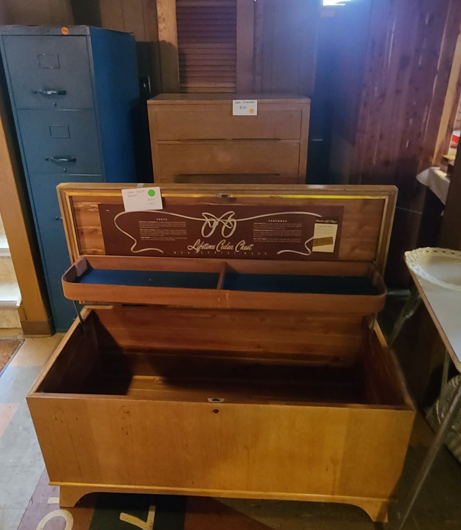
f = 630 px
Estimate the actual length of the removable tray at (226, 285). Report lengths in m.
1.10
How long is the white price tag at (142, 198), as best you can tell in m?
0.13
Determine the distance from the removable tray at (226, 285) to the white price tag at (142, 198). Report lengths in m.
0.41
